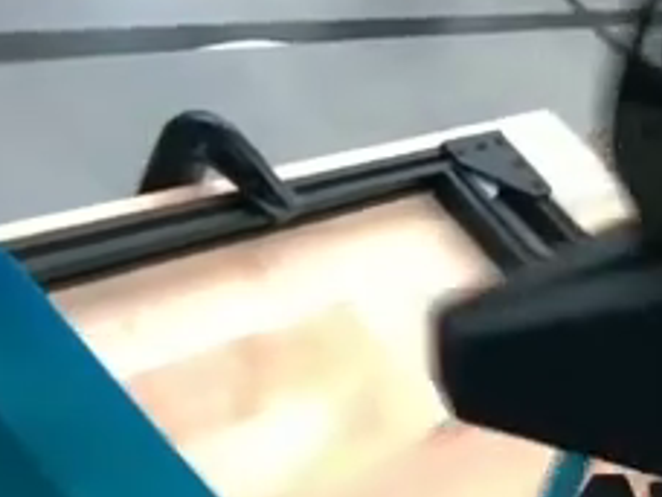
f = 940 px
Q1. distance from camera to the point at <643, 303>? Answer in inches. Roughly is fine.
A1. 4 inches

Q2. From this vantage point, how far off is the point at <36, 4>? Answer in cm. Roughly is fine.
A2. 207 centimeters

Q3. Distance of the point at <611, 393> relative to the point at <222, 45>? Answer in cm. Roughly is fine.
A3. 217 centimeters

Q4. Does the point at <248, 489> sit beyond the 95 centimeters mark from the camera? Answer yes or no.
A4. no

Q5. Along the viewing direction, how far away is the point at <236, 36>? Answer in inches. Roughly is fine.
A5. 88 inches

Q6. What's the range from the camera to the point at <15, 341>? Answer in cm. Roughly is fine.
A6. 39 centimeters

